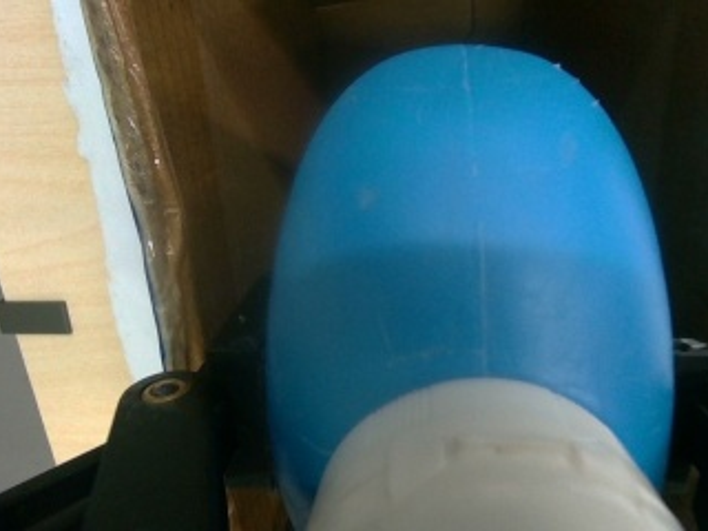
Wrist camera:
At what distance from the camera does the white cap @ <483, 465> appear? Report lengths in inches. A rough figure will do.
approx. 2in
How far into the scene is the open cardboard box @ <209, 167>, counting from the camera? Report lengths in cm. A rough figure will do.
approx. 10cm
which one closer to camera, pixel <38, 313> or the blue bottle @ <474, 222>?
the blue bottle @ <474, 222>
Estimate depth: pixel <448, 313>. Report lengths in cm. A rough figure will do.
approx. 6cm
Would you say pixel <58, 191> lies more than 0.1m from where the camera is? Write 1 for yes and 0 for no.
1
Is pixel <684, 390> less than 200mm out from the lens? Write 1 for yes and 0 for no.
1
